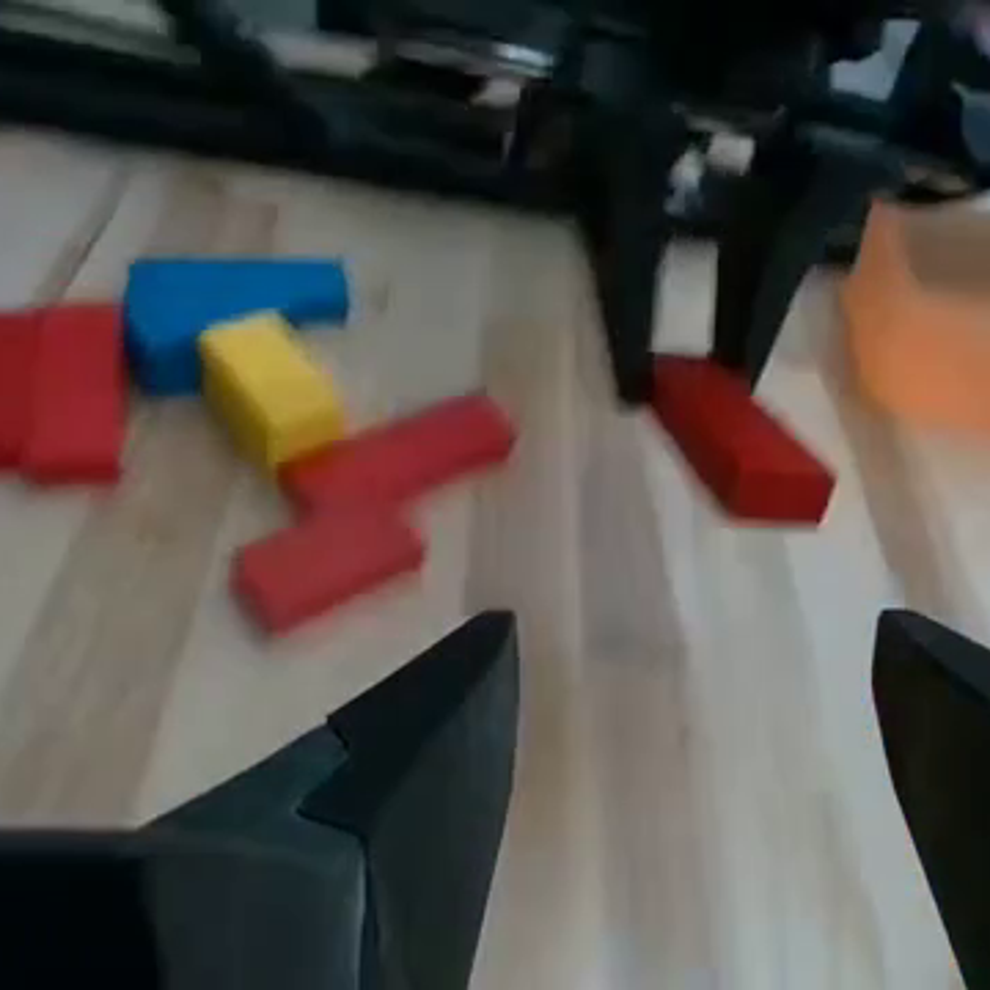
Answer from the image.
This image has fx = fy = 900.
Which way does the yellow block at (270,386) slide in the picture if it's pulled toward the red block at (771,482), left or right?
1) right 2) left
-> 1) right
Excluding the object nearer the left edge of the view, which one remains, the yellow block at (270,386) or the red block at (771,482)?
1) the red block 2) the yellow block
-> 1) the red block
